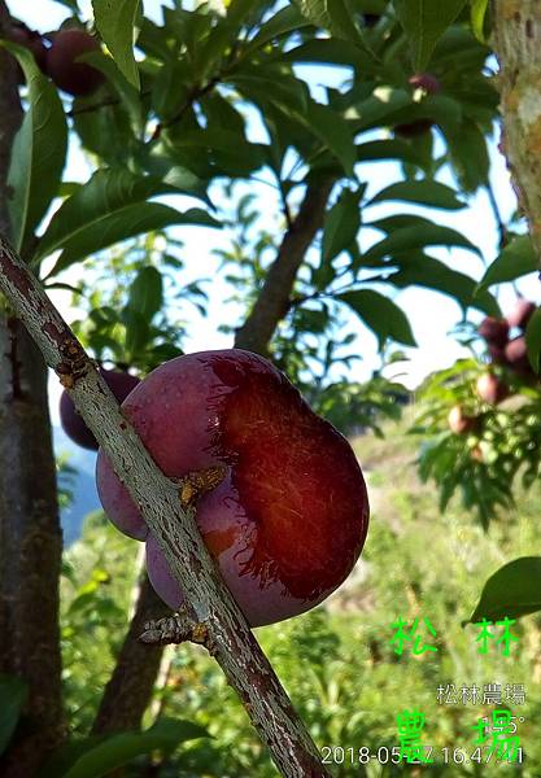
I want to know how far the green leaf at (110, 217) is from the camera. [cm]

53.4

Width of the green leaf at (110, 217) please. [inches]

1.2

